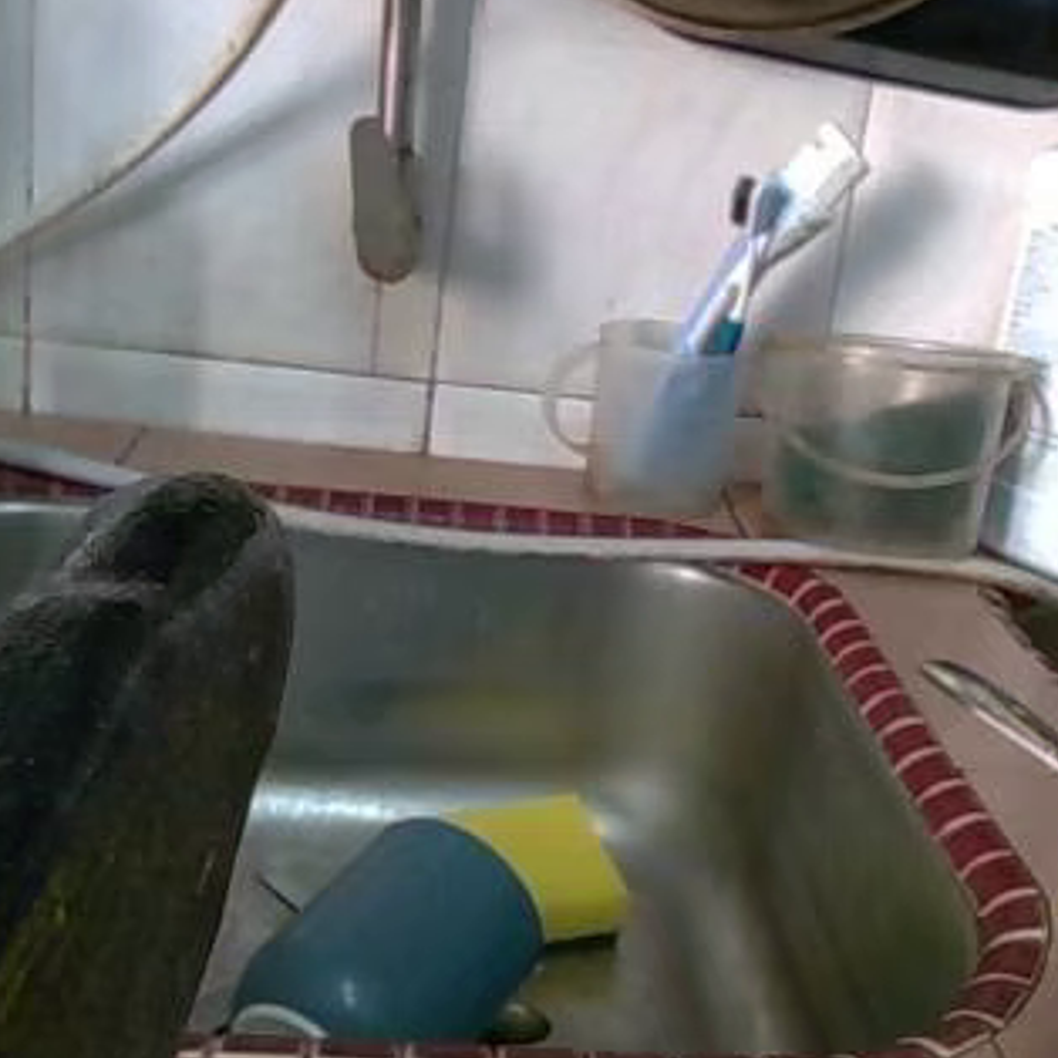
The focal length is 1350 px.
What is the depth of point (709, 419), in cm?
62.4
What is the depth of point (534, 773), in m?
0.640
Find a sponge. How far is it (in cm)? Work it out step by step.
Position in the image: (544, 837)
Edge pixels: (511, 807), (615, 931)
Size in the image = sqrt((615 - 511)^2 + (931 - 807)^2) = 162 px
Real size: about 7.4 cm
Distance from the camera = focal length * real size / size in the image = 1350 * 7.4 / 162 = 61.7 cm
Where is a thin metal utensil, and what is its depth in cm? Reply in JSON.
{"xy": [999, 709], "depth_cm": 46.8}
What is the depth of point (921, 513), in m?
0.592
